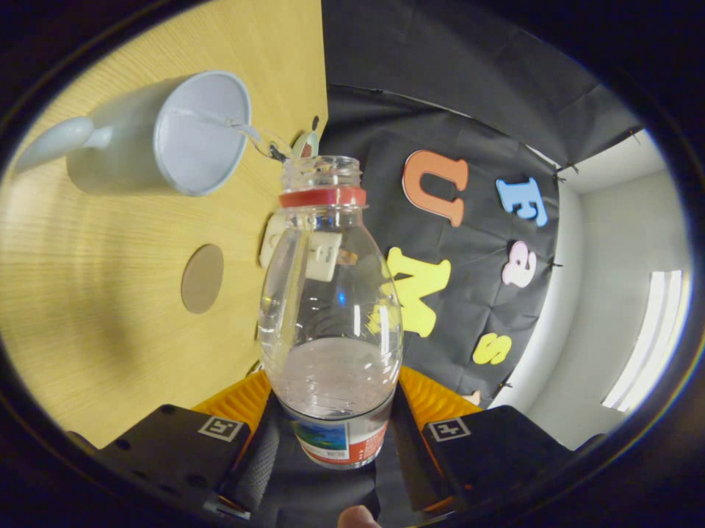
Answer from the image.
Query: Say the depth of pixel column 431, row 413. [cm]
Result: Its depth is about 8.0 centimetres.
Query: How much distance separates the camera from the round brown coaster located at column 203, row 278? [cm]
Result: Maybe 34.7 centimetres.
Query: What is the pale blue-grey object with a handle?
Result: A mug
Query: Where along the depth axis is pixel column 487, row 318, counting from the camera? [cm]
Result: 99.3 centimetres.
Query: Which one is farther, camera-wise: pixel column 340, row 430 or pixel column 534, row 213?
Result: Looks like pixel column 534, row 213.
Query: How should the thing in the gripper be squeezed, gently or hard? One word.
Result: Gently
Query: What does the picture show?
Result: A gripper holds a clear plastic bottle near a wooden table with a mug on it, with colorful letters on a black backdrop behind.
